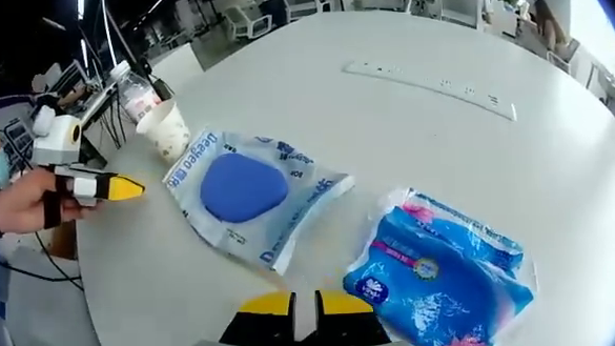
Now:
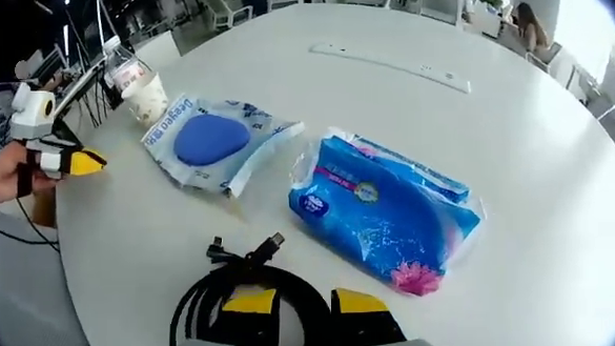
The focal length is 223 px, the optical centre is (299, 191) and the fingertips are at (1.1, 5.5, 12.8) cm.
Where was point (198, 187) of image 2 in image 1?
[233, 255]
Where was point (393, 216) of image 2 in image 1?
[450, 290]
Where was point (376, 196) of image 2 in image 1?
[436, 271]
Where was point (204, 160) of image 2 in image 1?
[237, 216]
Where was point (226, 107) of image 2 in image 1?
[257, 145]
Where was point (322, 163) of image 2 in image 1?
[380, 237]
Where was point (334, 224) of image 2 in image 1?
[393, 310]
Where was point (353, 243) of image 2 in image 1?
[411, 327]
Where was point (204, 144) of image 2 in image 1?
[235, 195]
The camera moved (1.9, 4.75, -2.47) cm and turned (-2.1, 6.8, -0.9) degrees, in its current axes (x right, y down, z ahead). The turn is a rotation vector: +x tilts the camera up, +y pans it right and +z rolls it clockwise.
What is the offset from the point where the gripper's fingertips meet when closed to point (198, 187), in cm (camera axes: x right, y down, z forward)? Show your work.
In image 1: (233, 255)
Lens distortion: small
Without the rotation = (233, 255) rotated by (2.1, -6.8, 0.9) degrees = (203, 248)
Parallax in y = 248 − 187 = 61 px
Pixels from centre = 248 − 191 = 57 px
Depth = (focal length × move down − pixels from centre × move ahead) / parallax = (223 × 4.75 − 57 × (-2.47)) / 61 = (1059.25 − (-140.79)) / 61 = 1200.04 / 61 = 19.7 cm
Right of the camera ≈ -9.7 cm
Down from the camera ≈ -0.3 cm
Offset = (right, down, depth) − fingertips = (-9.7, -0.3, 19.7) − (1.1, 5.5, 12.8) = (-10.8, -5.8, 6.9) cm
Between the fingers? no
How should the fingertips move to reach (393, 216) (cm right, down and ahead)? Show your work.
In image 1: (450, 290)
Lens distortion: too large to triangulate
Estimated depth ≈ 15.0 cm
Right of the camera ≈ 6.8 cm
Down from the camera ≈ 1.8 cm
Offset = (right, down, depth) − fingertips = (6.8, 1.8, 15.0) − (1.1, 5.5, 12.8) = (5.7, -3.7, 2.2) cm
Between the fingers? no
